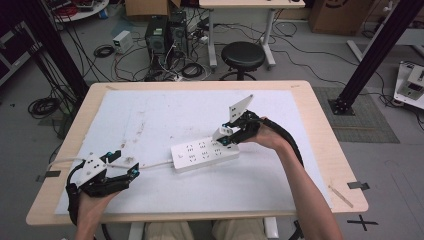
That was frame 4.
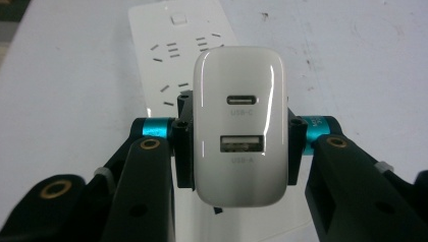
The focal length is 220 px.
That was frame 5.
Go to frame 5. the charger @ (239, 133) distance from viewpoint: 3.0 in
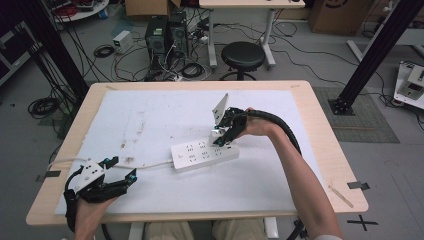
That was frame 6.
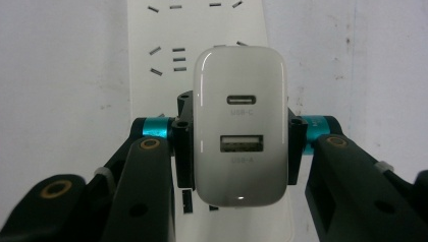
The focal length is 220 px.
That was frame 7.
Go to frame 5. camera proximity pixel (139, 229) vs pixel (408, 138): pixel (139, 229)
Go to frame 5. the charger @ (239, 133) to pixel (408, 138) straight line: 7.9 in
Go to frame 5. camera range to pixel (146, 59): 7.0 in
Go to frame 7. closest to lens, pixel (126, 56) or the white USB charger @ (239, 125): the white USB charger @ (239, 125)
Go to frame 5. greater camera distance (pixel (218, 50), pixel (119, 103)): pixel (119, 103)
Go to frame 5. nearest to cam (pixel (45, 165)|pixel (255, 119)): pixel (255, 119)
